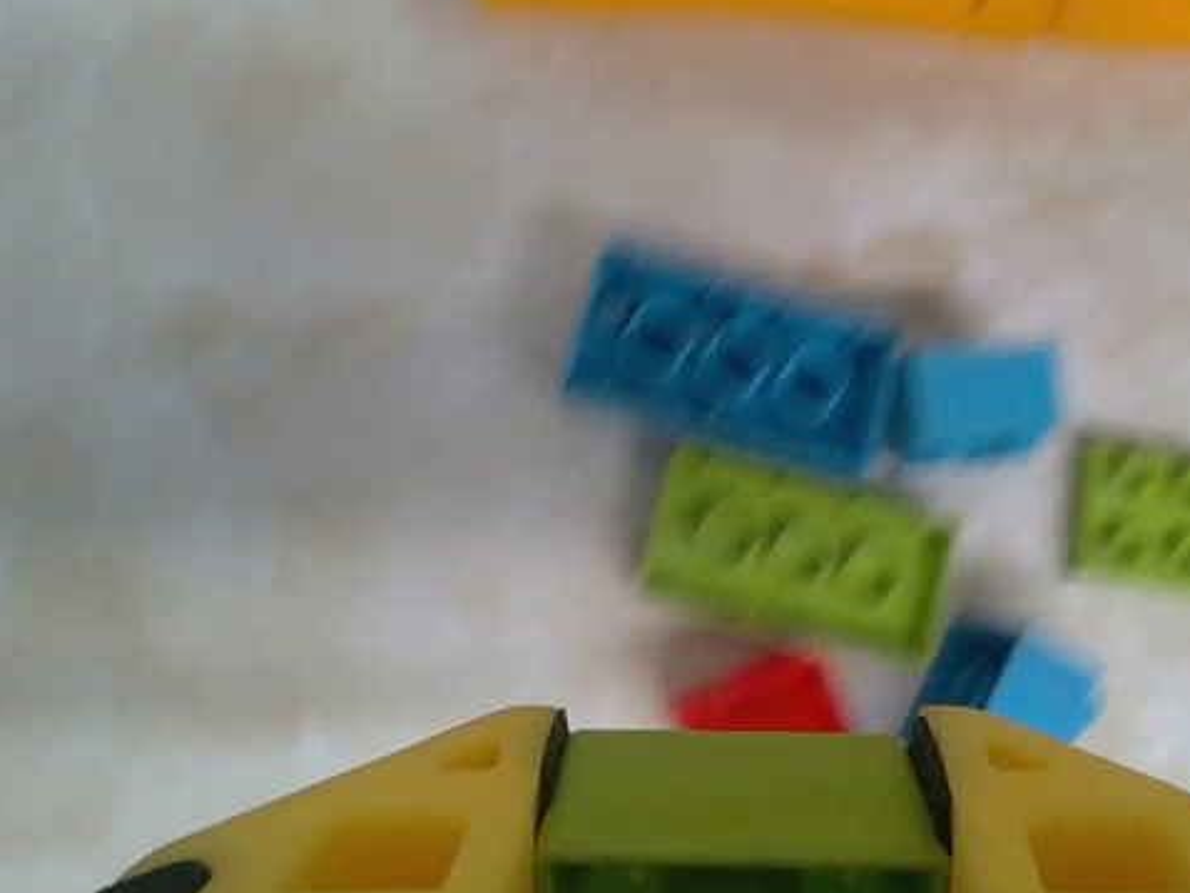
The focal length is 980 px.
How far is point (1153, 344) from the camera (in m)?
0.24
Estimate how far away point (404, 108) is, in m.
0.21
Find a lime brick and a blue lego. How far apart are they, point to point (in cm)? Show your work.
Lime brick: at (775, 548), depth ≈ 20.2 cm
Blue lego: at (718, 359), depth ≈ 19.6 cm
Difference across the image ≈ 4.0 cm
Depth difference = 20.2 - 19.6 = 0.6 cm
Total distance = √(difference across the image² + depth difference²) = √(4.0² + 0.6²) = 4.0 cm
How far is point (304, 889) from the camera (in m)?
0.06
